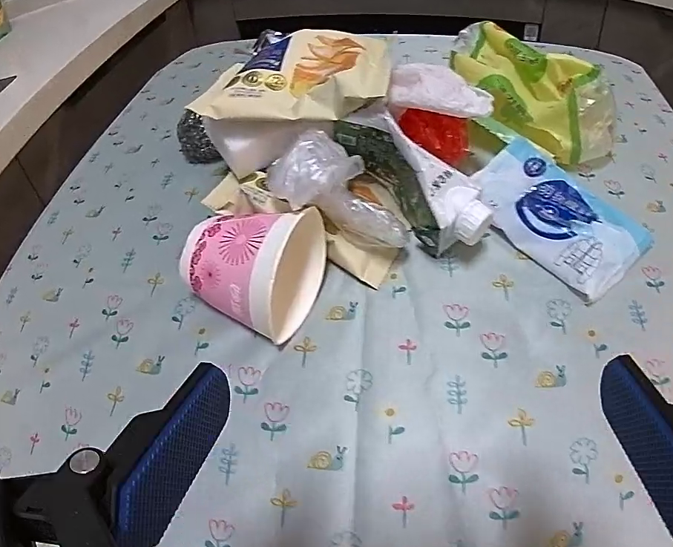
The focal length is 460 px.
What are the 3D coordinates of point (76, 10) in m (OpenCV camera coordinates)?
(-0.541, -0.489, 0.686)

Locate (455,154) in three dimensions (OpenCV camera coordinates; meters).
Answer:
(0.090, -0.091, 0.332)

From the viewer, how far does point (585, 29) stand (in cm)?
67.2

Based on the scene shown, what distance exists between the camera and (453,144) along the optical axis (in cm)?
33.1

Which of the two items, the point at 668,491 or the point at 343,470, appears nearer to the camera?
the point at 668,491

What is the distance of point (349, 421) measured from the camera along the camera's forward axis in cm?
25.4

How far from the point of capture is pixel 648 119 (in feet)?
1.287

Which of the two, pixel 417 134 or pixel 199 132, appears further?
pixel 199 132

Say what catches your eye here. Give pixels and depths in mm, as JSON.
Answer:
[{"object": "yellow-green bag", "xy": [532, 90], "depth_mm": 337}, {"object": "blue-white pouch", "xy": [566, 217], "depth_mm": 299}, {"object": "red wad", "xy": [435, 133], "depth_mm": 332}, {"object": "chip bag", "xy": [305, 73], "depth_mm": 315}, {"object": "flowered table", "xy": [409, 450], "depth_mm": 238}, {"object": "pink paper cup", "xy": [254, 269], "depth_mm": 270}]

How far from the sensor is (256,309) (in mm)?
271

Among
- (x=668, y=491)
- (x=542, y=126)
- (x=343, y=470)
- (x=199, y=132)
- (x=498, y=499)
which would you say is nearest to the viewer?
(x=668, y=491)

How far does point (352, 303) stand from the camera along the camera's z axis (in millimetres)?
304

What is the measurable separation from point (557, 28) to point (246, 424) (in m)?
0.828

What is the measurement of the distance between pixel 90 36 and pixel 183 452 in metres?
0.686

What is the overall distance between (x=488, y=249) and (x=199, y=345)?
0.213 m

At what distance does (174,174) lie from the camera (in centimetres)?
42.2

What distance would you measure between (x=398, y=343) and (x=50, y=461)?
0.258m

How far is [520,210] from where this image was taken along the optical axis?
31.0 cm
